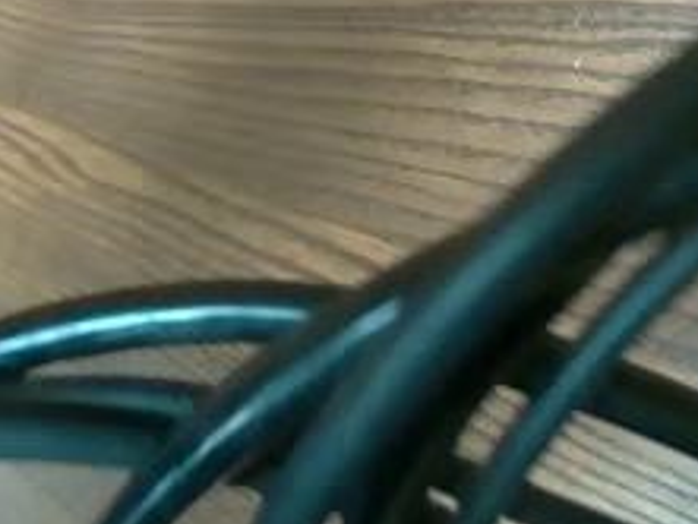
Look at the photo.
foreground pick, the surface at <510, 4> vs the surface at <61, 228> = surface at <510, 4>
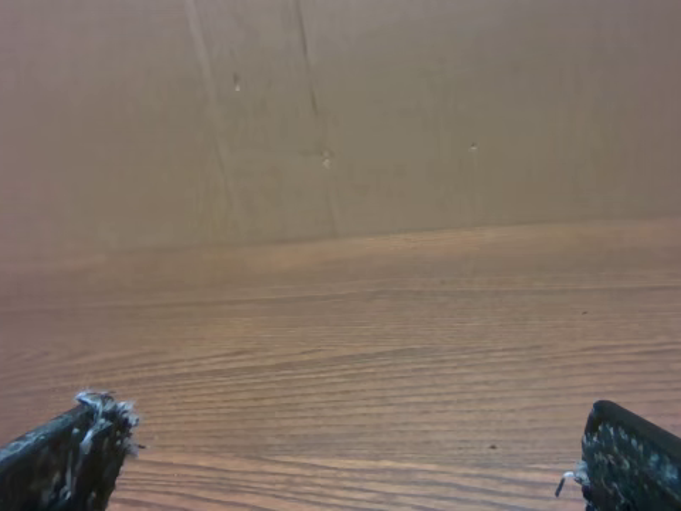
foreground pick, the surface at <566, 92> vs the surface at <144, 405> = surface at <144, 405>
